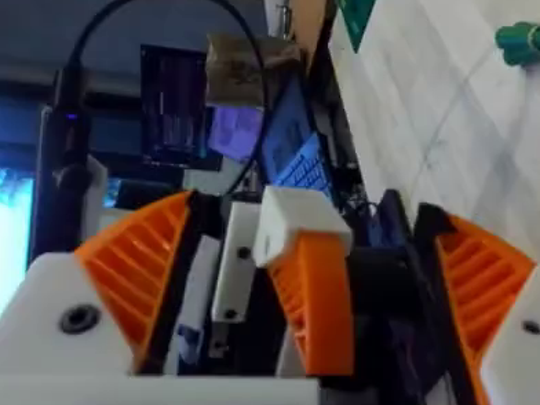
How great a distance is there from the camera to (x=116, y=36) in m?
3.273

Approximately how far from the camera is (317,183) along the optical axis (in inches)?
29.13

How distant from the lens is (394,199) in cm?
52.2

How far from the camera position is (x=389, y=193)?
53.5cm

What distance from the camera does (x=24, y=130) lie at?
3352 mm

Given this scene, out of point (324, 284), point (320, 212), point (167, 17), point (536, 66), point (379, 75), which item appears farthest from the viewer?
point (167, 17)

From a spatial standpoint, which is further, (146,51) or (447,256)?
(146,51)

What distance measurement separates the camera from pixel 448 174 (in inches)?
16.78

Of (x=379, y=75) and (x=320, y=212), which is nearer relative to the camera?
(x=320, y=212)

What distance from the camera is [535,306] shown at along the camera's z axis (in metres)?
0.159

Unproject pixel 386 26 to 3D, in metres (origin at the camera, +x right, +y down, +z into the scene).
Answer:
(0.144, -0.218, 0.607)

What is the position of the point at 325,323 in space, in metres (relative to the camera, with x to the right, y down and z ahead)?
(0.022, 0.048, 0.202)

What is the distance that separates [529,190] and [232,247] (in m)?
0.199

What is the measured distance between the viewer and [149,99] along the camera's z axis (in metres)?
2.065

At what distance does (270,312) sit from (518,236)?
173 mm

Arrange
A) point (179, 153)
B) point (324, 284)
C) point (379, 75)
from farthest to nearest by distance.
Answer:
point (179, 153), point (379, 75), point (324, 284)

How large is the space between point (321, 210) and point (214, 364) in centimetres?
13.9

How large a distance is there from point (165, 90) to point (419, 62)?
164.6cm

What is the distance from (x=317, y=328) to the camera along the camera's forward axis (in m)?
0.201

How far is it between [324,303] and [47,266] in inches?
4.06

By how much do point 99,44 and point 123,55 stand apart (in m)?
0.156

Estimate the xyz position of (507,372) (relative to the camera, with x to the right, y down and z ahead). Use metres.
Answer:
(0.066, 0.047, 0.137)

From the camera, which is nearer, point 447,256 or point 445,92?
point 447,256
